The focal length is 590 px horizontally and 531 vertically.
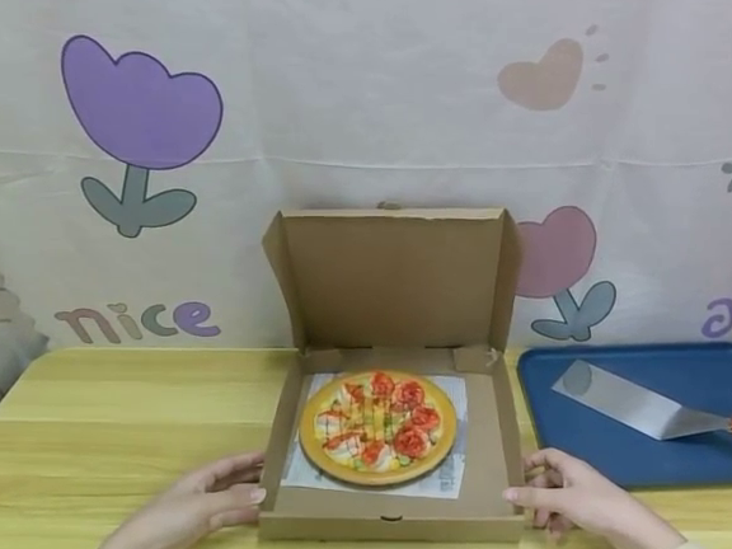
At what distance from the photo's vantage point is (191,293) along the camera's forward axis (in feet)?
2.385

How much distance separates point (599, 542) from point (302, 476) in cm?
29.7

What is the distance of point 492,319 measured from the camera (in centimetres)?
71.5

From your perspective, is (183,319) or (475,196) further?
(183,319)

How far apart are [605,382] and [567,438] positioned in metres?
0.190

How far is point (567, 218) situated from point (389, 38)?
0.284 metres

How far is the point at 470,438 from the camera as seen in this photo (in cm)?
64.0

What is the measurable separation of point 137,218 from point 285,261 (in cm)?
16.5

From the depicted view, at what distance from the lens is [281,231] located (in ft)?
2.040

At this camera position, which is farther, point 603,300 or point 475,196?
point 603,300

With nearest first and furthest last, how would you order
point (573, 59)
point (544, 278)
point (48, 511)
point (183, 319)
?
point (573, 59)
point (48, 511)
point (544, 278)
point (183, 319)

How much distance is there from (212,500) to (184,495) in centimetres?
2.5

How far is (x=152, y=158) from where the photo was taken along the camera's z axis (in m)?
0.602

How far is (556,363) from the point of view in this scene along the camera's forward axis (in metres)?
0.731

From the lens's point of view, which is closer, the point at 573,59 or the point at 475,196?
the point at 573,59

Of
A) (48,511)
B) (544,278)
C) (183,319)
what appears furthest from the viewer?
(183,319)

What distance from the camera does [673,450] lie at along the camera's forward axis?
614mm

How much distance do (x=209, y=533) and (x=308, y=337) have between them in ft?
0.948

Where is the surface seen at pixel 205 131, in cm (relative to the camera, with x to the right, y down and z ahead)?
(-15.3, -15.2, 58.3)

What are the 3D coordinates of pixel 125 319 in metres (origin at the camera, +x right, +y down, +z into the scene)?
(-0.304, 0.064, 0.766)

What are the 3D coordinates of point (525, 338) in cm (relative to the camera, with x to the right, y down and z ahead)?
(20.7, 9.2, 75.2)

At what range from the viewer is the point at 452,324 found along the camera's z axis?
72.9 centimetres

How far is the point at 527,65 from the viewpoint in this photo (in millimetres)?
530
